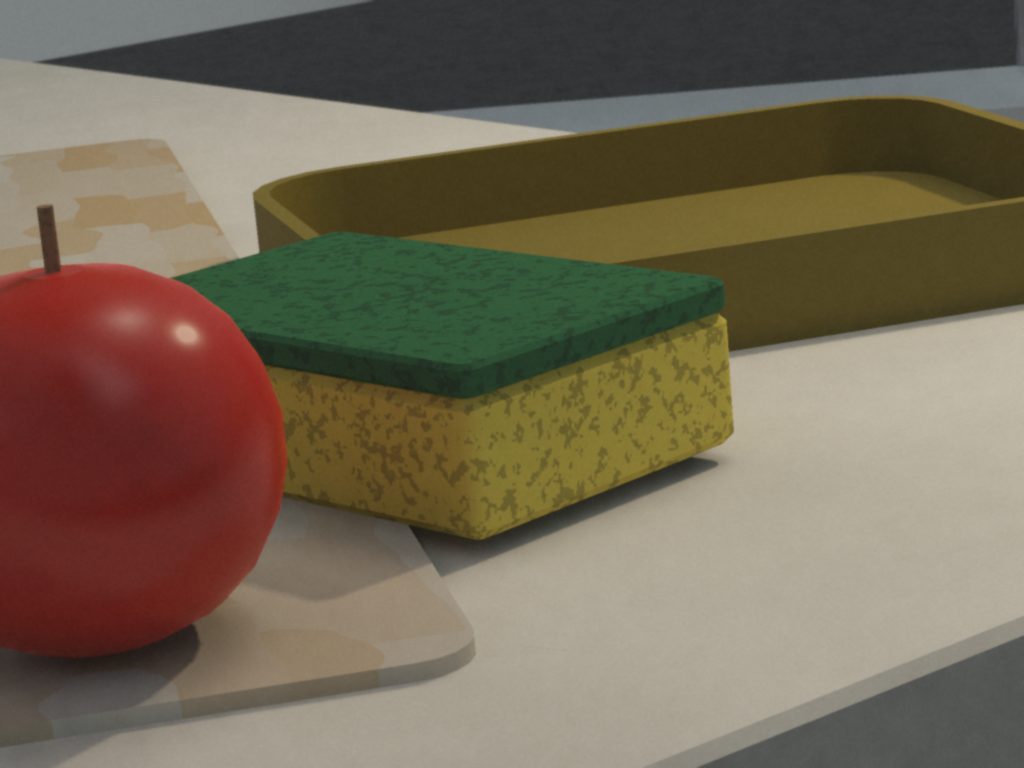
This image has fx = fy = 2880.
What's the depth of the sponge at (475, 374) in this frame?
47.5 cm
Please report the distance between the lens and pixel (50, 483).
41.3 cm
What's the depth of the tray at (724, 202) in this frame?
73.7 cm
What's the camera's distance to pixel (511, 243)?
71.1 cm
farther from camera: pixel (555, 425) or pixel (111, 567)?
Pixel (555, 425)
